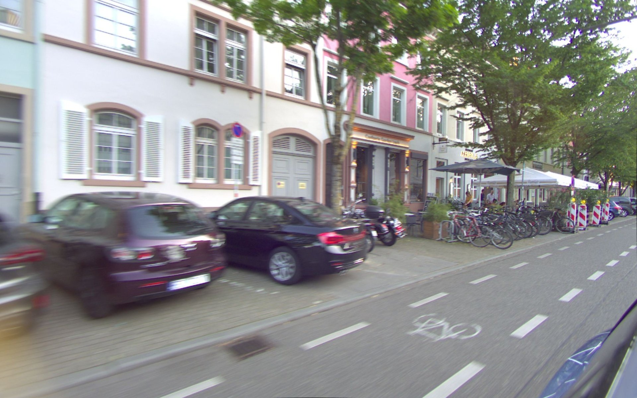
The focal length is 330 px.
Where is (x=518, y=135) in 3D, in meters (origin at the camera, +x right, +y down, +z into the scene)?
(9.40, -2.66, 15.14)

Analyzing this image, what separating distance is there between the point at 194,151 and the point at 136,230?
21.5ft

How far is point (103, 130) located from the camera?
8.73 meters

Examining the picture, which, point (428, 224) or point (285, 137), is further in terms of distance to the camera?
point (285, 137)

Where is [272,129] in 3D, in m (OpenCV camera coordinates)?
(-1.50, -2.29, 11.95)

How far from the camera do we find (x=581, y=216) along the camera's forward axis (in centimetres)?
1649

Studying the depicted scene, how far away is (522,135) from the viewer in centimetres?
1454

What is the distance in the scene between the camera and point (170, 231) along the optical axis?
13.8 ft

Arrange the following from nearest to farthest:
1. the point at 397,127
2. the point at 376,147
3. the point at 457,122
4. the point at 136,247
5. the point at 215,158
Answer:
the point at 136,247 < the point at 215,158 < the point at 376,147 < the point at 397,127 < the point at 457,122

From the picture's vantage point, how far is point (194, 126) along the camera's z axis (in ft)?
33.2

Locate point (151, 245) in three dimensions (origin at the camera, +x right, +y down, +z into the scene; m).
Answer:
(-1.93, 0.57, 3.90)

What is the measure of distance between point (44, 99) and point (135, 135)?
2.05 metres

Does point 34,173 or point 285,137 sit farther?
point 285,137

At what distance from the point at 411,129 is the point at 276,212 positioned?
13461 mm

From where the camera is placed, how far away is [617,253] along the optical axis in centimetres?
880

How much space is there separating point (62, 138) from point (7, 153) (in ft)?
3.57

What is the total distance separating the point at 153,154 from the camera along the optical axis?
934 centimetres

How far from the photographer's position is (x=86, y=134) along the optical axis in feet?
27.3

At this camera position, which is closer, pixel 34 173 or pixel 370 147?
pixel 34 173

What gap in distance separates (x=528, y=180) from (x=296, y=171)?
1195 cm

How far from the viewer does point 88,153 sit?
8.42 meters

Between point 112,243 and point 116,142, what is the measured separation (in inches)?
270

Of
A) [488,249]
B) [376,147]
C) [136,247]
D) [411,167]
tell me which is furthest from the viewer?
[411,167]
